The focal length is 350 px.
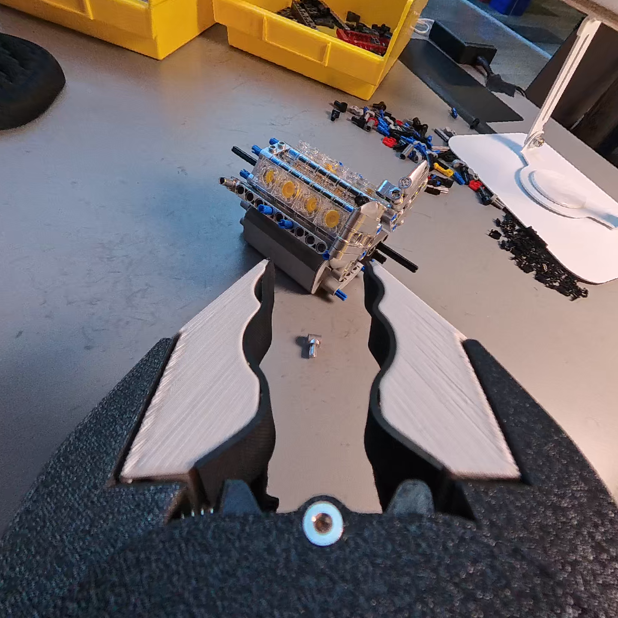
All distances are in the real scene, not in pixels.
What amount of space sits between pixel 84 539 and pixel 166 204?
24.4cm

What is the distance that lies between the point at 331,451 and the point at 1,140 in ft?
1.06

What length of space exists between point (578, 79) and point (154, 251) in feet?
8.63

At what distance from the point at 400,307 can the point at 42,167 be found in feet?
0.94

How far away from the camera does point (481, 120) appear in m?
0.45

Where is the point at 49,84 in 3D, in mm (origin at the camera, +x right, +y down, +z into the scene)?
(-214, -187, 294)

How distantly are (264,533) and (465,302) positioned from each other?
0.24 meters

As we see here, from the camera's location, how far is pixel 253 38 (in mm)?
399

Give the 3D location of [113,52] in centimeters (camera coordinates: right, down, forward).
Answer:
(-20.2, -26.9, 36.5)

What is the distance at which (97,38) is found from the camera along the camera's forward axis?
374mm

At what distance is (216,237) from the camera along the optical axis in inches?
9.85

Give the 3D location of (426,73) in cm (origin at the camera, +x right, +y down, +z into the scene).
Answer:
(17.8, -35.2, 50.0)

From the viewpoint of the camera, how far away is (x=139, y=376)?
0.277 feet

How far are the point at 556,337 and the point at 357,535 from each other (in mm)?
273

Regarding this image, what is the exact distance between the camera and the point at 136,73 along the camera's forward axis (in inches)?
13.80

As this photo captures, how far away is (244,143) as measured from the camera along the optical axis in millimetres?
320

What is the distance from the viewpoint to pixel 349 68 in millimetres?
378

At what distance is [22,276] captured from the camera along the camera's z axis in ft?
0.68
